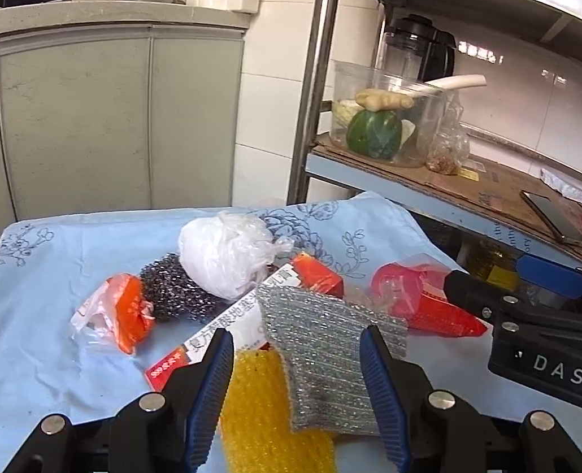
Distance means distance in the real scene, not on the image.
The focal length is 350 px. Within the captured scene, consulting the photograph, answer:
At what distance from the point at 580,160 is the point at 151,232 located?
3.113 feet

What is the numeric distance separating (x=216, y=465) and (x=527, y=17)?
795 millimetres

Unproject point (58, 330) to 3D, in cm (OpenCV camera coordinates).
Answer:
(-18.6, 7.3, 22.6)

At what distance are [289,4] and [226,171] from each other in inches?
23.92

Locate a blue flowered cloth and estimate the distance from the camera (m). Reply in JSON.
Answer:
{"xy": [36, 362], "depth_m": 0.195}

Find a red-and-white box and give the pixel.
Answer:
[205,342]

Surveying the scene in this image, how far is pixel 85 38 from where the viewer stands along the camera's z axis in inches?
21.74

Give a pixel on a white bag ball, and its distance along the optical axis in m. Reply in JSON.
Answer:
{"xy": [228, 255], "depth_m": 0.215}

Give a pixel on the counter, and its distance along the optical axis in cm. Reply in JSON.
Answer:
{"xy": [74, 17], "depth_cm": 49.6}

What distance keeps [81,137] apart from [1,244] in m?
0.469

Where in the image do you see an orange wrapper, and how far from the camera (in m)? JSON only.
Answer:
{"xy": [121, 312], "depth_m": 0.196}

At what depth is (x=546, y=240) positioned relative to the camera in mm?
430

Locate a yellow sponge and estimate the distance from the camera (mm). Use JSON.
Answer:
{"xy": [274, 435], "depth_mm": 133}

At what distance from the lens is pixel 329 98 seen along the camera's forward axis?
61.4cm

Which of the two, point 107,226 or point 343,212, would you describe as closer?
point 107,226

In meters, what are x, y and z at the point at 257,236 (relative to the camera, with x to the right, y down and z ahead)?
(-0.022, 0.000, 0.229)

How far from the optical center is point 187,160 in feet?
3.294

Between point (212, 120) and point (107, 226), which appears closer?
point (107, 226)

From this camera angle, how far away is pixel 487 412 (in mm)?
206

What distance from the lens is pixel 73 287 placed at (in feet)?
0.882

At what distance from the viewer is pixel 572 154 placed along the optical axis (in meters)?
0.650

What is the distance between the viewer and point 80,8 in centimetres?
49.6

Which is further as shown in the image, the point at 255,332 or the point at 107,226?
the point at 107,226
